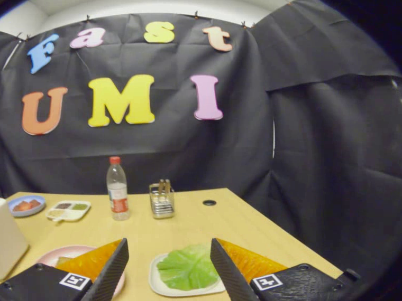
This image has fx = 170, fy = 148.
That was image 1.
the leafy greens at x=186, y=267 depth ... 0.261 m
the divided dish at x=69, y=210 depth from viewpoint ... 0.430 m
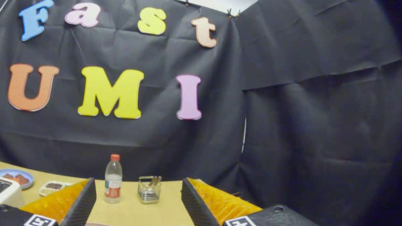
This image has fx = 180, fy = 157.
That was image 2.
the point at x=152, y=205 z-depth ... 0.595 m
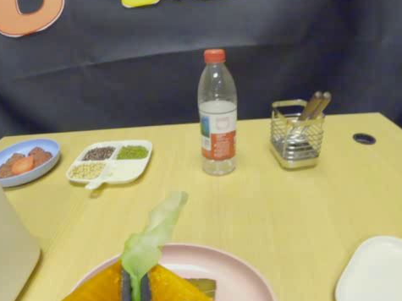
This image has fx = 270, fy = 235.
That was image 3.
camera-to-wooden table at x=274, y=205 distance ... 0.406 m
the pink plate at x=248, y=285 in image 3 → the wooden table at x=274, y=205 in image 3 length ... 0.180 m
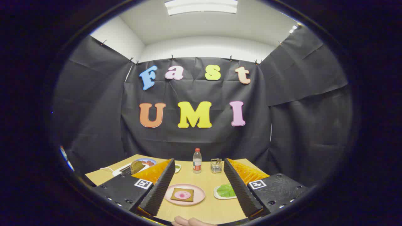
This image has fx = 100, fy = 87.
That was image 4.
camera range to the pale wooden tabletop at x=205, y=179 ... 0.540 m
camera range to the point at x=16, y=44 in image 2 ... 0.537 m
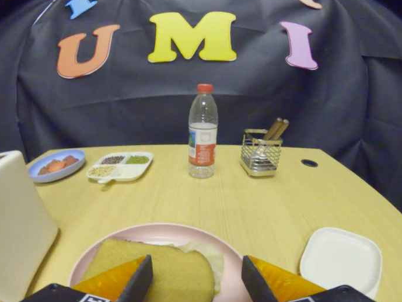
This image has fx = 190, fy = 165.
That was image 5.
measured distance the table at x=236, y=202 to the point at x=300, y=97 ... 0.678 m
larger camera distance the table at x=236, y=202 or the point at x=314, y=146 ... the point at x=314, y=146
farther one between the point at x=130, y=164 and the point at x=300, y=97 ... the point at x=300, y=97
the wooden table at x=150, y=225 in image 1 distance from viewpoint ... 0.457 m
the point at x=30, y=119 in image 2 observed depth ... 0.613 m
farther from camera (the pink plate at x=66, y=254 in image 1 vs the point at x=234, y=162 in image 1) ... the point at x=234, y=162 in image 1
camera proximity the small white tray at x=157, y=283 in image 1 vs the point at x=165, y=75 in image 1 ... the small white tray at x=157, y=283 in image 1
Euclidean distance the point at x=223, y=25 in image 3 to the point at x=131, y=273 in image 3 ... 0.756 m
